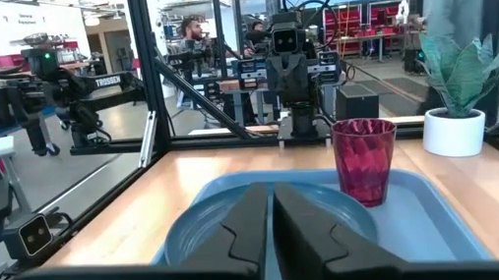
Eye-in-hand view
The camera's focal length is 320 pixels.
**remaining TCP advance to the cup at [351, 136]? No need to be exact. Answer in a sentence.**
It's 31 cm.

**How much should the end effector move right or left, up or down, and forward or back to get to the tray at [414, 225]? No need to be exact. Answer in a sentence.**
It's 21 cm right, 18 cm down and 25 cm forward.

**Does the end effector have to travel left to line up with the cup? Write 1 for yes and 0 for no.**
0

